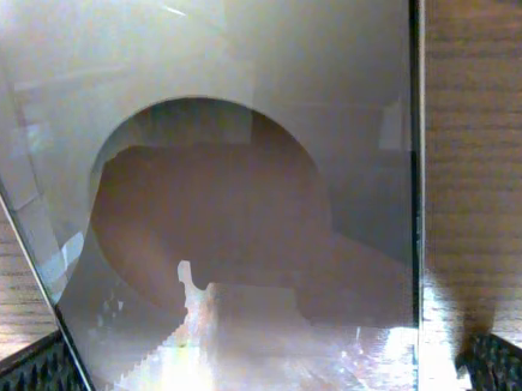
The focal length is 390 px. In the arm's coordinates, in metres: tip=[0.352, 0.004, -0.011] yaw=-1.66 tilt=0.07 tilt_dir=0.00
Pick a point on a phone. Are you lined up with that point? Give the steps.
Phone: pixel (250, 180)
Spot straight below the gripper: (283, 354)
Gap right in the image ≈ -0.006 m
Gap up in the image ≈ 0.046 m
Image right, in the arm's axes = (cos(yaw), sin(yaw)) = (cos(-1.66), sin(-1.66)) = (-0.089, -0.996)
Image up, in the arm's axes = (-sin(yaw), cos(yaw)) = (0.996, -0.089)
Move = gap right · image right + gap up · image up = -0.006 · (-0.089, -0.996) + 0.046 · (0.996, -0.089) = (0.046, 0.002) m
New position = tip + move = (0.352, 0.004) + (0.046, 0.002) = (0.398, 0.006) m
Length of the move = √(0.046² + 0.002²) = 0.046 m
Lined up (within 0.02 m)? 0.046 ≥ 0.02, so no
